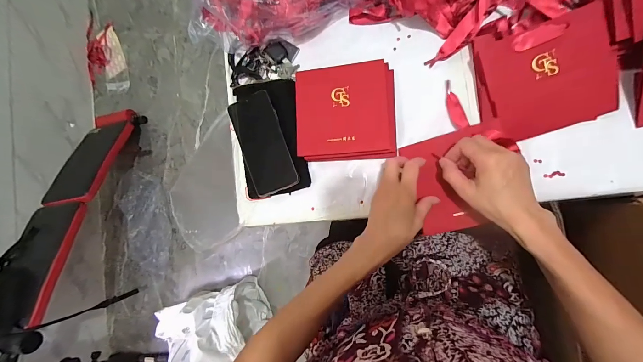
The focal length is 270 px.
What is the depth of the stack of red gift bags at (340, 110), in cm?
43.1
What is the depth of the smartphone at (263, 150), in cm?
46.0
